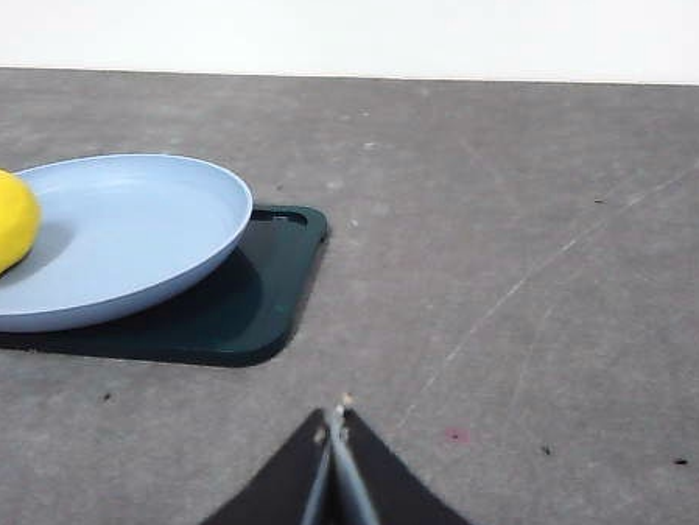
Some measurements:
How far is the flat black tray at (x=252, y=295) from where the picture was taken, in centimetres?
It's 38.1 cm away.
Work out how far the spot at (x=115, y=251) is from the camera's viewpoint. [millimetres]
Around 415 mm.
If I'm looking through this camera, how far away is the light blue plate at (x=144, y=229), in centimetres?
43.5 cm from the camera.
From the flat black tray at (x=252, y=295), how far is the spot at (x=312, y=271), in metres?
Around 0.046 m.
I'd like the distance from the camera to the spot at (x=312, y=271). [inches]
That's 16.2 in.
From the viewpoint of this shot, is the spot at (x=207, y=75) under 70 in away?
Yes.
